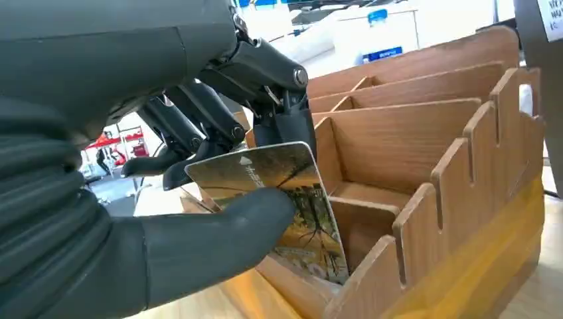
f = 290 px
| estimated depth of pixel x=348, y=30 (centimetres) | 48 |
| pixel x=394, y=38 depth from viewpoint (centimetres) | 45 |
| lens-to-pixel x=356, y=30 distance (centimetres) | 48 |
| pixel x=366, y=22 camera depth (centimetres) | 48 |
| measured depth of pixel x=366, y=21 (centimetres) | 48 |
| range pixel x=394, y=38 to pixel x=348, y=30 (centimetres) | 8 |
